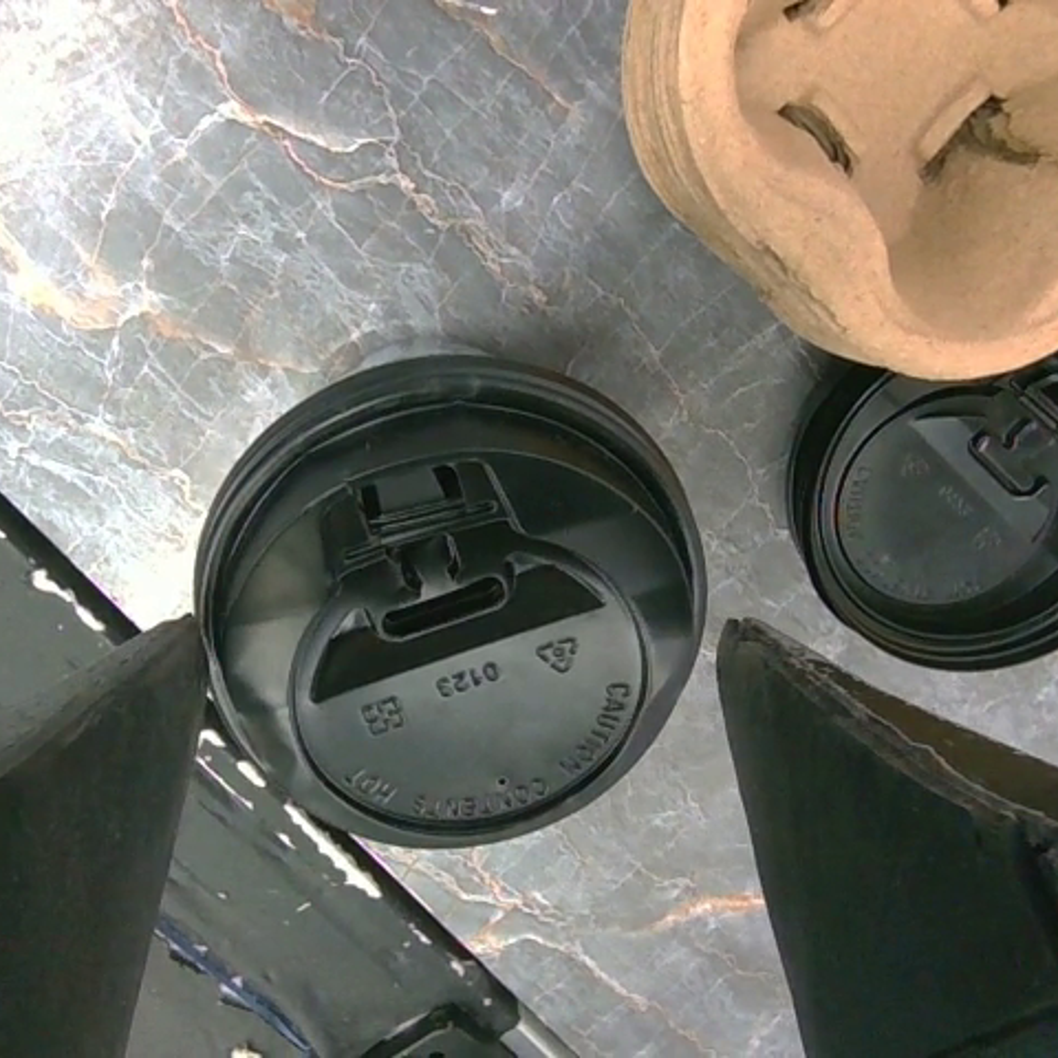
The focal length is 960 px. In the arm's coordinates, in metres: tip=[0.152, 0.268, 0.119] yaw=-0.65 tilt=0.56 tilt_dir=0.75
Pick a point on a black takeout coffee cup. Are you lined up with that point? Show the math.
Black takeout coffee cup: pixel (455, 596)
Where the gripper would land: (459, 639)
Offset right in the picture ≈ -0.001 m
Offset up in the picture ≈ 0.008 m
Picture right, in the arm's axes = (cos(yaw), sin(yaw)) = (cos(-0.65), sin(-0.65)) = (0.796, -0.605)
Picture up, in the arm's axes = (-sin(yaw), cos(yaw)) = (0.605, 0.796)
Move = offset right · picture right + offset up · picture up = -0.001 · (0.796, -0.605) + 0.008 · (0.605, 0.796) = (0.004, 0.007) m
Target = tip + move = (0.152, 0.268) + (0.004, 0.007) = (0.156, 0.275) m
Length of the move = √(0.004² + 0.007²) = 0.008 m
Lined up (within 0.02 m)? 0.008 < 0.02, so yes
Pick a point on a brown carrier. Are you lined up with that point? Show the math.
Brown carrier: pixel (973, 155)
Where the gripper would land: (459, 639)
Offset right in the picture ≈ 0.116 m
Offset up in the picture ≈ 0.074 m
Picture right, in the arm's axes = (cos(yaw), sin(yaw)) = (cos(-0.65), sin(-0.65)) = (0.796, -0.605)
Picture up, in the arm's axes = (-sin(yaw), cos(yaw)) = (0.605, 0.796)
Move = offset right · picture right + offset up · picture up = 0.116 · (0.796, -0.605) + 0.074 · (0.605, 0.796) = (0.137, -0.011) m
Target = tip + move = (0.152, 0.268) + (0.137, -0.011) = (0.289, 0.257) m
Length of the move = √(0.137² + (-0.011)²) = 0.137 m
Lined up (within 0.02 m)? 0.137 ≥ 0.02, so no
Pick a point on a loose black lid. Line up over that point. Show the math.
Loose black lid: pixel (984, 519)
Where the gripper would land: (459, 639)
Offset right in the picture ≈ 0.149 m
Offset up in the picture ≈ -0.015 m (measured in the arm's xy plane; from this camera angle, the point appears above the landing spot)
Picture right, in the arm's axes = (cos(yaw), sin(yaw)) = (cos(-0.65), sin(-0.65)) = (0.796, -0.605)
Picture up, in the arm's axes = (-sin(yaw), cos(yaw)) = (0.605, 0.796)
Move = offset right · picture right + offset up · picture up = 0.149 · (0.796, -0.605) + (-0.015) · (0.605, 0.796) = (0.110, -0.102) m
Target = tip + move = (0.152, 0.268) + (0.110, -0.102) = (0.262, 0.166) m
Length of the move = √(0.110² + (-0.102)²) = 0.150 m
Already lined up (within 0.02 m)? 0.150 ≥ 0.02, so no
